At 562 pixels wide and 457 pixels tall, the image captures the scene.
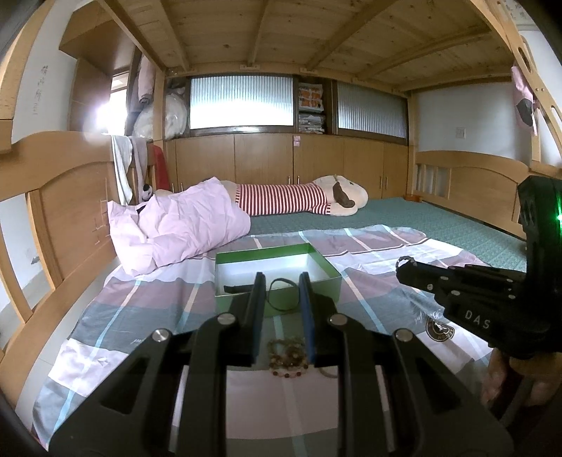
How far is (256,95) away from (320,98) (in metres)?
0.584

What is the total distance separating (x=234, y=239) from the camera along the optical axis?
2.746 feet

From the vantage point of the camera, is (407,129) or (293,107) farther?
(407,129)

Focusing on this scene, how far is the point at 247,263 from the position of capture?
0.596 meters

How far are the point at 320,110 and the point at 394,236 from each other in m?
1.217

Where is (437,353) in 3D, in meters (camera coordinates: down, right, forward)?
(0.247, 0.297, 0.273)

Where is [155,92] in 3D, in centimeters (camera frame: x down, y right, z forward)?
(-80.4, -77.4, 98.5)

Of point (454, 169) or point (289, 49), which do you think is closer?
point (289, 49)

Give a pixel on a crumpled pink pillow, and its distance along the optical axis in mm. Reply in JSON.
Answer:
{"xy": [176, 229], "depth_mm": 667}

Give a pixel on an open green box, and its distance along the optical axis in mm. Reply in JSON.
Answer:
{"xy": [327, 287], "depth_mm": 446}

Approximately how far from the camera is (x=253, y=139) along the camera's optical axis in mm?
1294

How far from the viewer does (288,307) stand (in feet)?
1.431

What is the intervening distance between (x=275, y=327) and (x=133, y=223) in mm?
553

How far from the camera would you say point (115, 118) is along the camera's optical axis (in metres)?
1.338

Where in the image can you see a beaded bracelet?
[286,355]

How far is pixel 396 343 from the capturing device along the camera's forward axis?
62mm

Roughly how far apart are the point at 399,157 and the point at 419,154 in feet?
0.616

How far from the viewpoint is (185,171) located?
1249 millimetres

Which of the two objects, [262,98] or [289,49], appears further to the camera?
[262,98]

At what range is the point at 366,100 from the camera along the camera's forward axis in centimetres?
141.0
